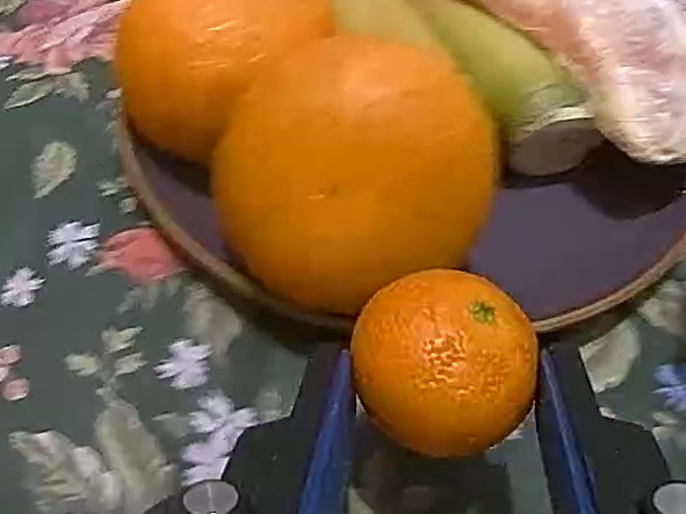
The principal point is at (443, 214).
Give the 3D coordinates of the small mandarin relative to the camera origin, in millimeters, with the axis convention x right, y down, z forward. (-1, 28, 110)
